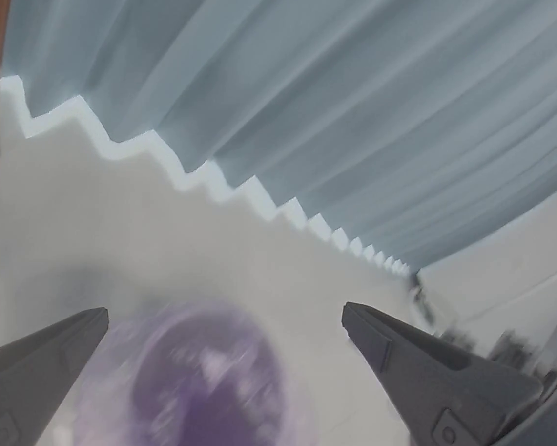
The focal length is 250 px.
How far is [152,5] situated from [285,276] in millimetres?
804

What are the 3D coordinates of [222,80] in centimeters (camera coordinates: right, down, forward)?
(-10.6, -29.4, 46.2)

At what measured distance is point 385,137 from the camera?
0.669m

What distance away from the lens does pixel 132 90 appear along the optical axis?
390 mm

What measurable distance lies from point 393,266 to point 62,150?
2064 millimetres

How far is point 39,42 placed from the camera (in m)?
0.212

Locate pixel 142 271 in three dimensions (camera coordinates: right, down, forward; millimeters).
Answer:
(-272, 108, 469)

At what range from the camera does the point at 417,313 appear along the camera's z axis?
1827 millimetres

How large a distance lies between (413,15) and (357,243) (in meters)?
1.160

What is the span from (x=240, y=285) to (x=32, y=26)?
75.6 centimetres

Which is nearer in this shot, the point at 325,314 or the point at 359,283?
the point at 325,314

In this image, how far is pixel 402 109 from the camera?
0.614 metres

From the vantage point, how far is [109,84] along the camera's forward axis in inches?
15.31

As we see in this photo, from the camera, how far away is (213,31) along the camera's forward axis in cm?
35.9

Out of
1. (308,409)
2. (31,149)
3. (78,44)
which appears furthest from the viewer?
(308,409)

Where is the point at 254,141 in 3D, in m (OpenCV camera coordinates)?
(-0.058, -0.211, 0.639)

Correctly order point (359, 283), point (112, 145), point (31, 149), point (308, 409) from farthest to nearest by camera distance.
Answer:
point (359, 283) > point (308, 409) > point (112, 145) > point (31, 149)

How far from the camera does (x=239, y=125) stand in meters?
0.517

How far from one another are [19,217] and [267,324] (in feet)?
2.105

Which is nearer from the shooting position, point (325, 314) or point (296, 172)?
point (296, 172)

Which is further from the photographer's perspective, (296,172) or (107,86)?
(296,172)

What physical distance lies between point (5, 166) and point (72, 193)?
0.145m

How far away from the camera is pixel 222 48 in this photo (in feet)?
1.390
